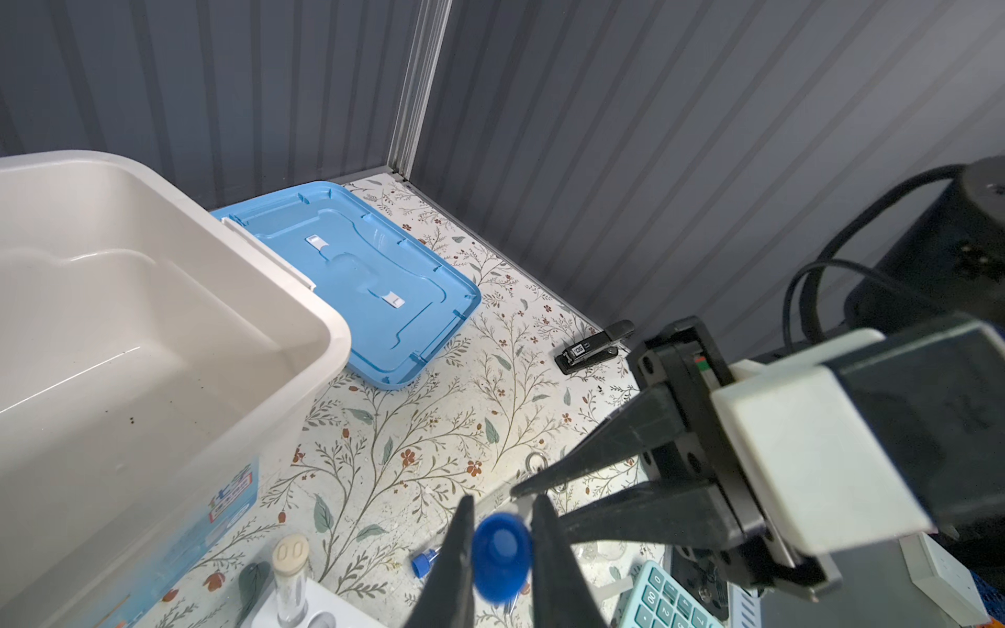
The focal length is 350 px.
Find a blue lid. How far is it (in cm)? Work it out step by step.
Position in the image: (369, 283)
Opposite edges: (258, 196), (440, 350)
Size in pixels = √((440 - 258)² + (350 - 196)²) = 238 px
Real size ≈ 33.7 cm
Distance = focal length · real size / size in pixels = 350 · 33.7 / 238 = 49.6 cm
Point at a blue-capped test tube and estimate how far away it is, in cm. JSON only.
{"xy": [500, 549], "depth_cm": 8.0}
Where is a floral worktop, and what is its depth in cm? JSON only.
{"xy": [413, 435], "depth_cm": 39.4}
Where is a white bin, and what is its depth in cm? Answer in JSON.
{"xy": [164, 327], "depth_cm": 32.2}
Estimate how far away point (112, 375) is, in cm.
30.8
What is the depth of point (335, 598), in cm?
24.5
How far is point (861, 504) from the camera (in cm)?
6.5
